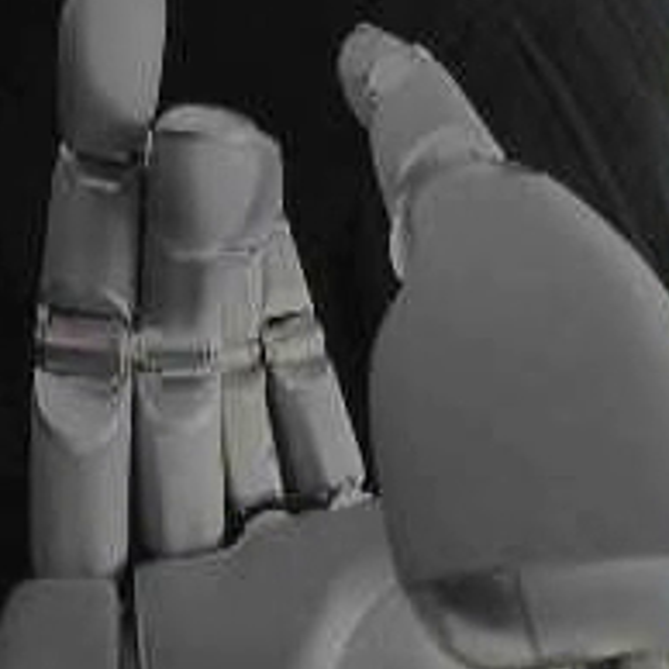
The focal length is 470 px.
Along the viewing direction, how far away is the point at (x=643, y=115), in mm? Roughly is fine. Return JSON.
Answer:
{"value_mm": 1232}
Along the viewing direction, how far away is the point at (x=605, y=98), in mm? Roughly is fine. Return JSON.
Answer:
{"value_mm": 1110}
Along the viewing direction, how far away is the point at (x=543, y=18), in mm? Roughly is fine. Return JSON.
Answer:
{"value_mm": 973}
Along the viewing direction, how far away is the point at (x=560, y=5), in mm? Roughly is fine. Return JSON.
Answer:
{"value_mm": 1014}
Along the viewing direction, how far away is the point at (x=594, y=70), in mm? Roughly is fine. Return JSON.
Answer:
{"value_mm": 1086}
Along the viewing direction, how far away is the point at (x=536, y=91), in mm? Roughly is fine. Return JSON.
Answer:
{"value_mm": 948}
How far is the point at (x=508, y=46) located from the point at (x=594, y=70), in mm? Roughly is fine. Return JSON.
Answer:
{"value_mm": 400}
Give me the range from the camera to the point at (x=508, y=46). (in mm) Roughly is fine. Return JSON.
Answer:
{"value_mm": 902}
